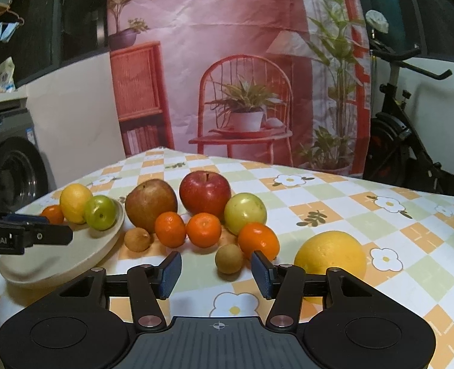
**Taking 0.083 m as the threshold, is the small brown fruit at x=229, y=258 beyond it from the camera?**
Yep.

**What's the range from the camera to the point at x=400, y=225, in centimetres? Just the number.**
24.5

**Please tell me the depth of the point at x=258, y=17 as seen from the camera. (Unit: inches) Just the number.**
31.2

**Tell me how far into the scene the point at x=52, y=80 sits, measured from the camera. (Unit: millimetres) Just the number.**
937

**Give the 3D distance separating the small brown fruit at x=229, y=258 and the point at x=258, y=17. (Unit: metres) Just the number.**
1.020

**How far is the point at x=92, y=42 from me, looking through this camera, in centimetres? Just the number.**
102.3

